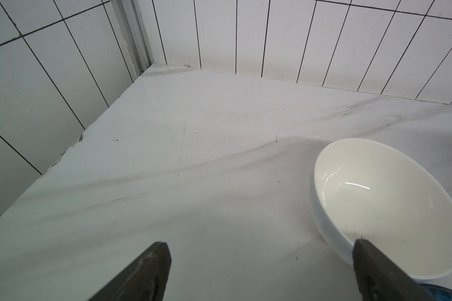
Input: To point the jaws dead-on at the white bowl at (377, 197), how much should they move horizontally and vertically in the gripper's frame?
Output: 13.0 centimeters to the right, 5.7 centimeters down
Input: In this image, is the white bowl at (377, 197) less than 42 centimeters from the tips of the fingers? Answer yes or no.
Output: yes
